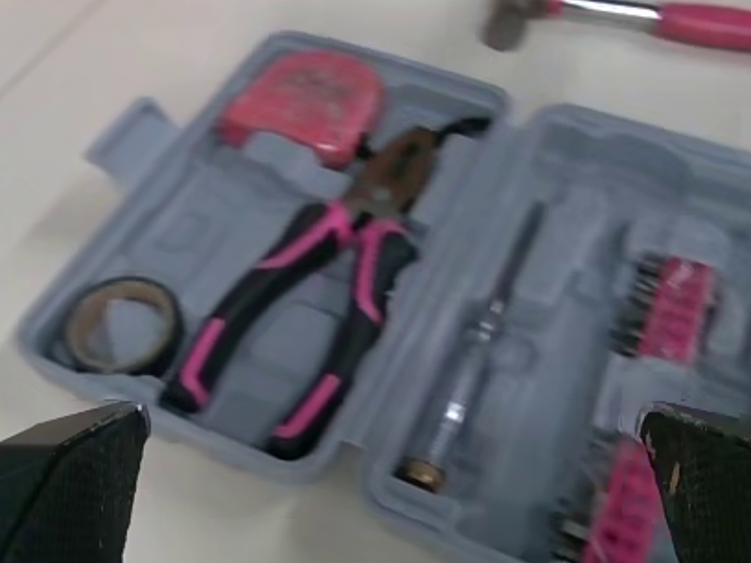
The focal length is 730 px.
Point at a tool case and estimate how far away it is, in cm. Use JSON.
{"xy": [632, 192], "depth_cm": 28.7}
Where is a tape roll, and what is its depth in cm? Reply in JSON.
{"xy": [89, 315], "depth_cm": 26.1}
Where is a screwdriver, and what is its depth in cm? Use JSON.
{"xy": [424, 471], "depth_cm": 21.9}
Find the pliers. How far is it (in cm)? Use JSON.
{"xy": [361, 219], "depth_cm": 27.4}
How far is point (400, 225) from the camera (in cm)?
27.5
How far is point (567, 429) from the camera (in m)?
0.230
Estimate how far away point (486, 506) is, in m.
0.218
